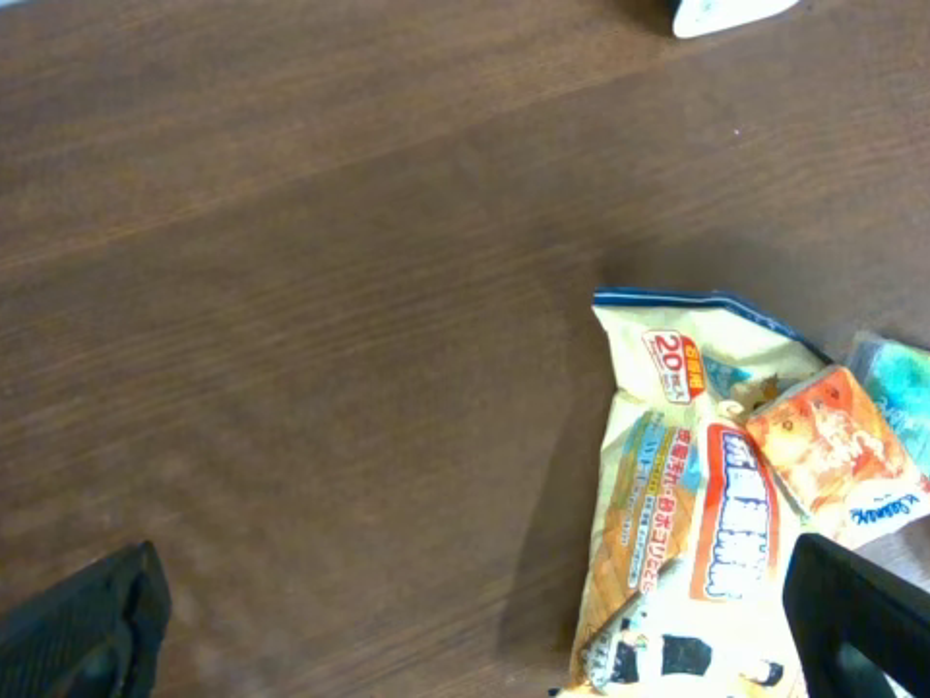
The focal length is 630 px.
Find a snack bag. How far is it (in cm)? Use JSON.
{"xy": [859, 487], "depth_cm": 28.5}
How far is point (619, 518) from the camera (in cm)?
31.9
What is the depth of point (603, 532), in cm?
32.7
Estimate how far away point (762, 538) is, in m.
0.293
